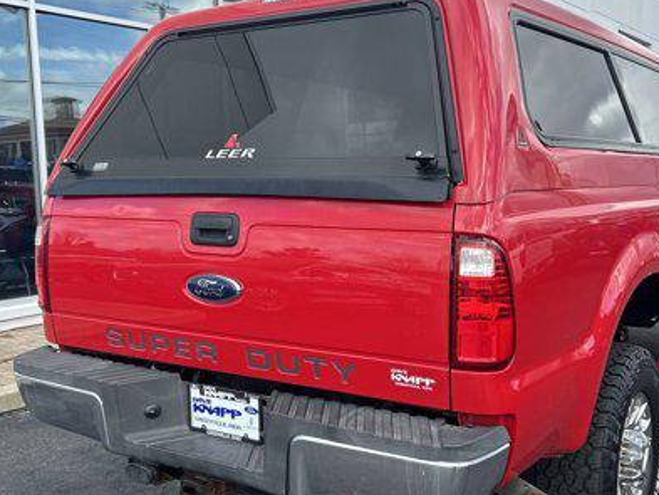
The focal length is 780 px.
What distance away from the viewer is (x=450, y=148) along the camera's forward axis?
2238mm

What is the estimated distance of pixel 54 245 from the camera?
308 centimetres

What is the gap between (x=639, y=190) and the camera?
3059 millimetres

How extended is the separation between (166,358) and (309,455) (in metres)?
0.74

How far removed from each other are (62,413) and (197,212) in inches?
37.2

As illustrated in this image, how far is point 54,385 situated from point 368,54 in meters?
1.64

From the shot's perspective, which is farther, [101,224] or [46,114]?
[46,114]

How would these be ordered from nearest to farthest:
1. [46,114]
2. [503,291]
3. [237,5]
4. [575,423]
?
1. [503,291]
2. [575,423]
3. [237,5]
4. [46,114]

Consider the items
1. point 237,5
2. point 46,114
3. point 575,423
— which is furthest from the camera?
point 46,114

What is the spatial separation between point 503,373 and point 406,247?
0.45m

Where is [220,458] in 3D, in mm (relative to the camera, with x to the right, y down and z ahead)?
(-349, 682, 2539)

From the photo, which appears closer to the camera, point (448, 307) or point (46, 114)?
point (448, 307)

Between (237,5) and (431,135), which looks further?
(237,5)

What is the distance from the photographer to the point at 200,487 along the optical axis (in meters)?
2.87

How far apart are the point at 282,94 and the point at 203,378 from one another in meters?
1.04

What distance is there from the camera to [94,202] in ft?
9.76

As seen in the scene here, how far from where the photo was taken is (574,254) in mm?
2451

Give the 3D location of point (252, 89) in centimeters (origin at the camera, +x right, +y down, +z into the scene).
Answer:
(-28, -57, 286)

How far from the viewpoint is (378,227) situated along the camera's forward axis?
226 cm

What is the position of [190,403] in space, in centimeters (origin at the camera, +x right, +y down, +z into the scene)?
(-48, 54, 273)

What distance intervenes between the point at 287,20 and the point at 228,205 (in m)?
0.75

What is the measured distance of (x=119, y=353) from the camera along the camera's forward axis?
295 cm

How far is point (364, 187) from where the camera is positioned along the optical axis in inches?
90.9
